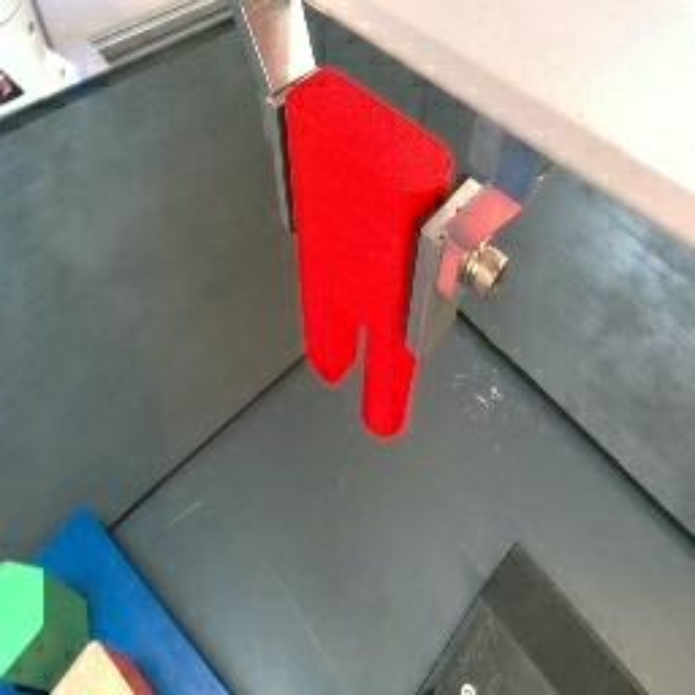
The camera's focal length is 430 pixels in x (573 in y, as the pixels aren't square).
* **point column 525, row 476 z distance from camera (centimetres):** 35
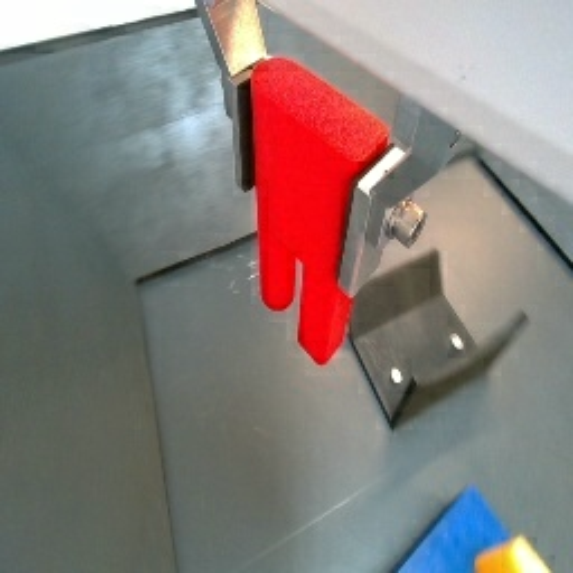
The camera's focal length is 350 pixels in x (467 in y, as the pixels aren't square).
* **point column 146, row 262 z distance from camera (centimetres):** 40
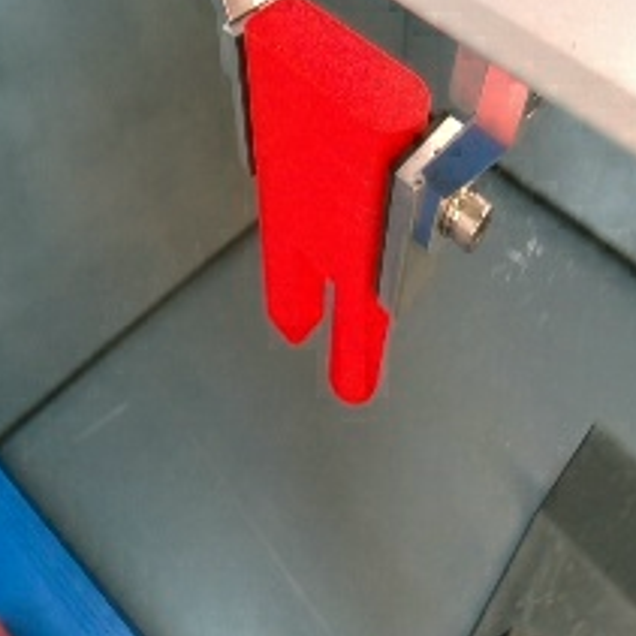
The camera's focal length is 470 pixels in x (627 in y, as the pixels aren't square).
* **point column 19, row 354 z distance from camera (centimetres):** 24
